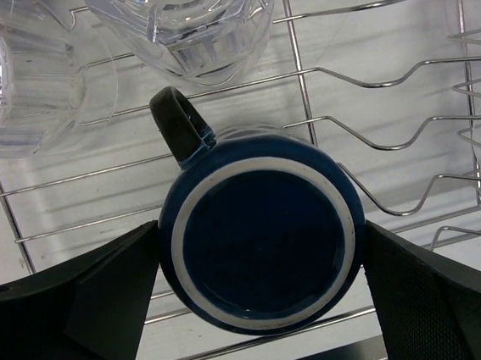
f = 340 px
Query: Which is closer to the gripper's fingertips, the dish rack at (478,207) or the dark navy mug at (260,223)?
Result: dark navy mug
